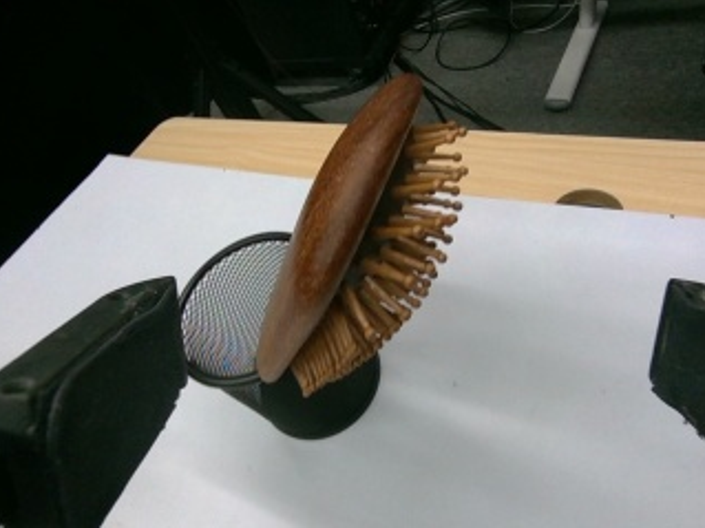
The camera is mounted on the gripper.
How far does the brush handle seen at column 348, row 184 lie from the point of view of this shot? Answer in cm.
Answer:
around 11.4 cm
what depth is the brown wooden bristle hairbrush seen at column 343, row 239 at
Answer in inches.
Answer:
around 4.5 in
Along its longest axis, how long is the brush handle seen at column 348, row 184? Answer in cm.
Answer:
around 10.7 cm
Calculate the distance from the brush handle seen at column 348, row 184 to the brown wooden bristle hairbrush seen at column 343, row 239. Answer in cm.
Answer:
around 1.3 cm
